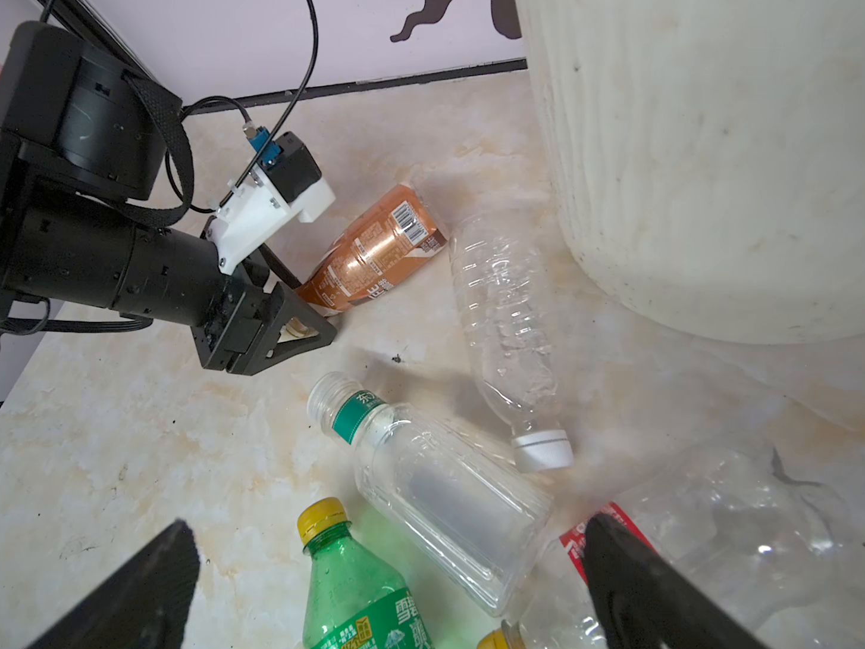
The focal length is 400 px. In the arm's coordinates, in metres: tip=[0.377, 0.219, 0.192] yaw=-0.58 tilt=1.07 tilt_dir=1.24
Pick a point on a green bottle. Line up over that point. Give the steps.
Green bottle: pixel (367, 642)
Where the gripper would land: (488, 553)
Offset right in the picture: about -0.063 m
Offset up in the picture: about -0.034 m
Picture right, in the arm's axes = (cos(yaw), sin(yaw)) = (cos(-0.58), sin(-0.58)) = (0.836, -0.548)
Picture up, in the arm's axes = (-sin(yaw), cos(yaw)) = (0.548, 0.836)
Move = offset right * picture right + offset up * picture up = -0.063 * (0.836, -0.548) + (-0.034) * (0.548, 0.836) = (-0.071, 0.006) m
Target = tip + move = (0.377, 0.219) + (-0.071, 0.006) = (0.306, 0.225) m
Distance to move = sqrt((-0.071)^2 + 0.006^2) = 0.071 m
Lined up before the move (within 0.02 m)? 0.071 >= 0.02, so no
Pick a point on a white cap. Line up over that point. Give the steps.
White cap: pixel (542, 448)
Where the gripper would land: (488, 553)
Offset right in the picture: about 0.032 m
Offset up in the picture: about 0.046 m
Picture right, in the arm's axes = (cos(yaw), sin(yaw)) = (cos(-0.58), sin(-0.58)) = (0.836, -0.548)
Picture up, in the arm's axes = (-sin(yaw), cos(yaw)) = (0.548, 0.836)
Move = offset right * picture right + offset up * picture up = 0.032 * (0.836, -0.548) + 0.046 * (0.548, 0.836) = (0.052, 0.021) m
Target = tip + move = (0.377, 0.219) + (0.052, 0.021) = (0.429, 0.240) m
Distance to move = sqrt(0.052^2 + 0.021^2) = 0.056 m
Lined up before the move (within 0.02 m)? 0.056 >= 0.02, so no
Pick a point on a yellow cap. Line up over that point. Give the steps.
Yellow cap: pixel (323, 512)
Where the gripper would land: (488, 553)
Offset right in the picture: about -0.100 m
Offset up in the picture: about 0.023 m
Picture right, in the arm's axes = (cos(yaw), sin(yaw)) = (cos(-0.58), sin(-0.58)) = (0.836, -0.548)
Picture up, in the arm's axes = (-sin(yaw), cos(yaw)) = (0.548, 0.836)
Move = offset right * picture right + offset up * picture up = -0.100 * (0.836, -0.548) + 0.023 * (0.548, 0.836) = (-0.071, 0.074) m
Target = tip + move = (0.377, 0.219) + (-0.071, 0.074) = (0.306, 0.293) m
Distance to move = sqrt((-0.071)^2 + 0.074^2) = 0.103 m
Lined up before the move (within 0.02 m)? 0.103 >= 0.02, so no
